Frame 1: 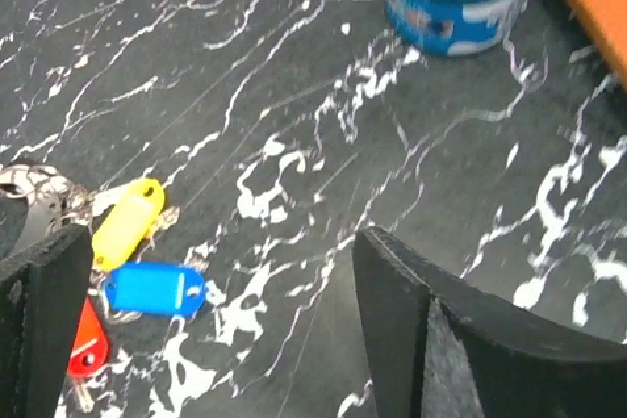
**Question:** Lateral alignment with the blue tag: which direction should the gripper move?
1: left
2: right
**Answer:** 1: left

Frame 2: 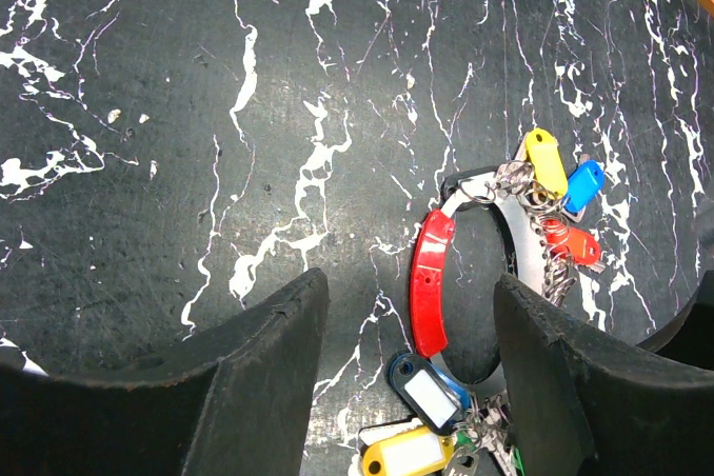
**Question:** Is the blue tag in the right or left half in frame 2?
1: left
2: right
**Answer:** 2: right

